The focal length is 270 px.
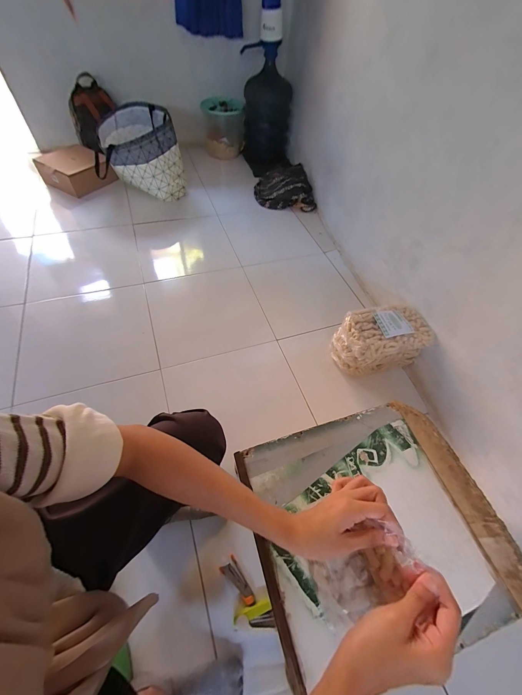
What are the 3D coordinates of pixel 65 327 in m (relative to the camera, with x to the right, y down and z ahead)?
(-0.775, -0.078, 1.083)

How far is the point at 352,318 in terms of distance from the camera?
81.3cm

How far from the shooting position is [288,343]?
101.7 centimetres

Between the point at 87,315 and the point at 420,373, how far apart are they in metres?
1.254

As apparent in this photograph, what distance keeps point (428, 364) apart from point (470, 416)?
0.183 m

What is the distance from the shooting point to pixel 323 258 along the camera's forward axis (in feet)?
3.941

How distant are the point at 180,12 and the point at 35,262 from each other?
1.551 meters

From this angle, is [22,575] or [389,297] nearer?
[22,575]

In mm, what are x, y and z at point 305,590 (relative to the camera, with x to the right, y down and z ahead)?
(76, 421, 473)

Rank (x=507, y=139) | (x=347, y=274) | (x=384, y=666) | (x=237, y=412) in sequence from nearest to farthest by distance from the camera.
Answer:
1. (x=384, y=666)
2. (x=507, y=139)
3. (x=237, y=412)
4. (x=347, y=274)

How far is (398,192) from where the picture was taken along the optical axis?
3.110 ft

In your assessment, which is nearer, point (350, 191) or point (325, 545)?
point (325, 545)

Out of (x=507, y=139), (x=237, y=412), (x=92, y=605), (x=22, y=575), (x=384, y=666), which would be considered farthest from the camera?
(x=237, y=412)

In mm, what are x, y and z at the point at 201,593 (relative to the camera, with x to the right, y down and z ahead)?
(-126, 518, 576)

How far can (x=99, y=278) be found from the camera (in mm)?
1365

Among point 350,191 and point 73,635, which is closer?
point 73,635

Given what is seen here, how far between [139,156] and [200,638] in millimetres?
1665

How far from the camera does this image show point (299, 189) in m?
1.425

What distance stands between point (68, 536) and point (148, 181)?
1471 mm

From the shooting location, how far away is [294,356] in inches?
41.10

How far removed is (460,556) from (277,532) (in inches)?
17.43

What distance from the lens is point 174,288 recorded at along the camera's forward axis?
3.703 feet

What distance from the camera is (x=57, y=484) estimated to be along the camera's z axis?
9.16 inches
